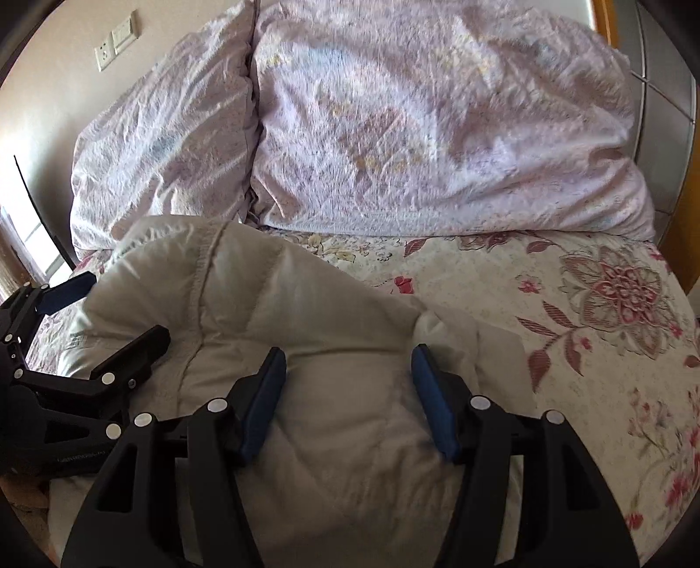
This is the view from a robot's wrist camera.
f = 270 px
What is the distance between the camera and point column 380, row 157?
Around 25.3 cm.
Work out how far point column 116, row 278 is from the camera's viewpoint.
Around 11.5 cm.
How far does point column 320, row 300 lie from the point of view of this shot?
Around 12.6 cm.
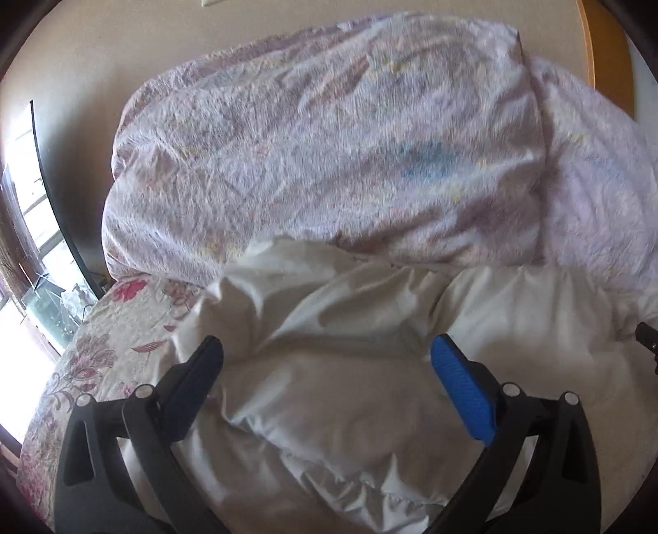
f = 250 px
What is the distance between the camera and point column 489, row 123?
Around 16.6 cm.
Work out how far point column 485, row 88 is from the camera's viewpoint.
Around 16.0 cm.
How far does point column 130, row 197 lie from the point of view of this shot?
Around 26.0 cm.
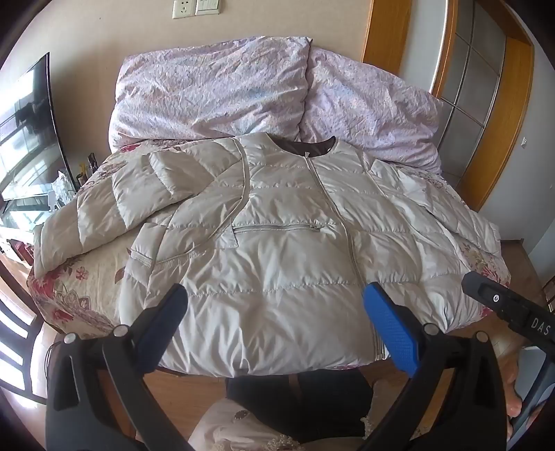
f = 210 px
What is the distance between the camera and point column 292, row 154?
Around 50.1 cm.
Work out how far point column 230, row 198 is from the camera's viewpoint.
Around 32.1 cm.
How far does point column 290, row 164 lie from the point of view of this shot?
Around 45.9 cm.
